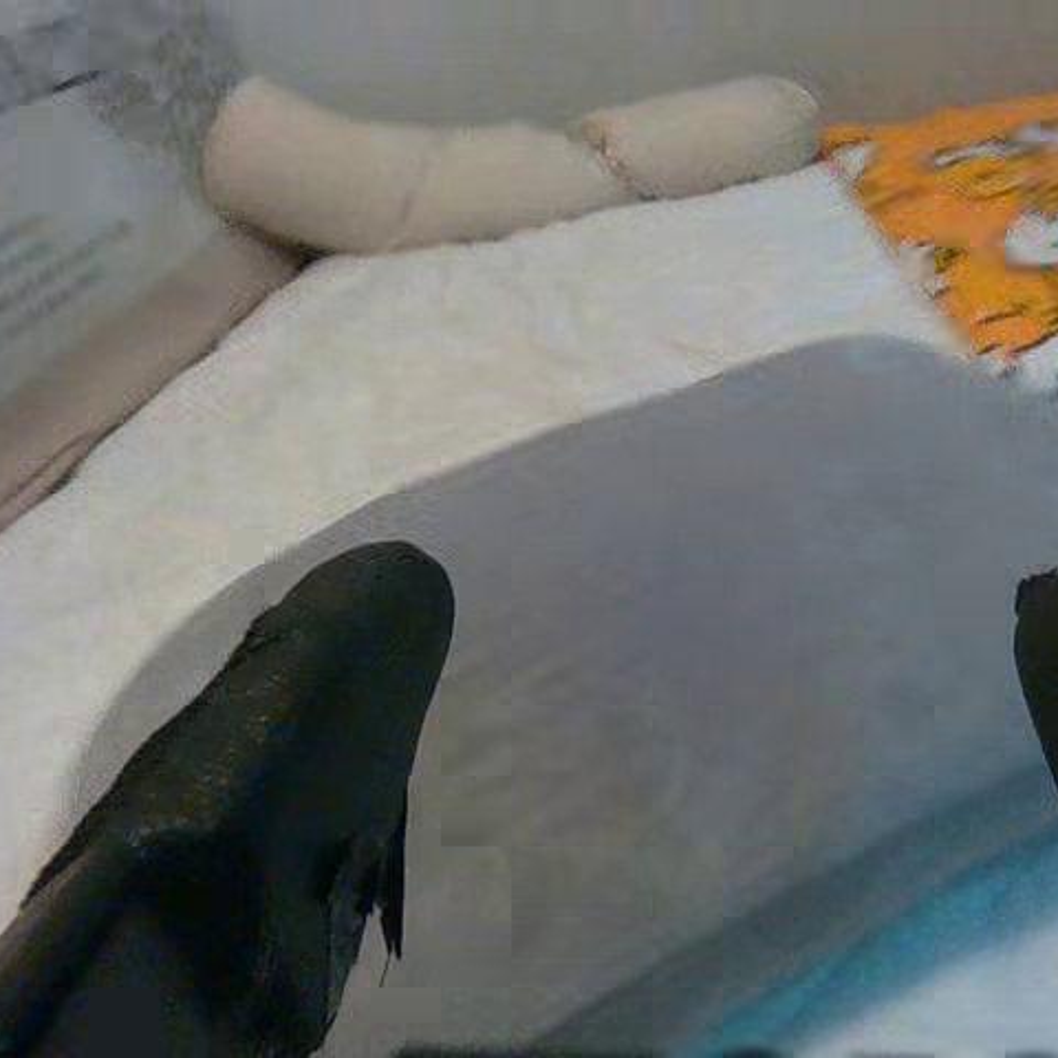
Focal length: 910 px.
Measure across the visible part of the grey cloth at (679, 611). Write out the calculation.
Actual size ≈ 19.3 cm
Edge pixels: (577, 427), (858, 931)
Size in pixels = sqrt((858 - 577)^2 + (931 - 427)^2) = 577 px
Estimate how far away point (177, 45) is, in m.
1.050
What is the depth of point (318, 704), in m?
0.069
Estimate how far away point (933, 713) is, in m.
0.241
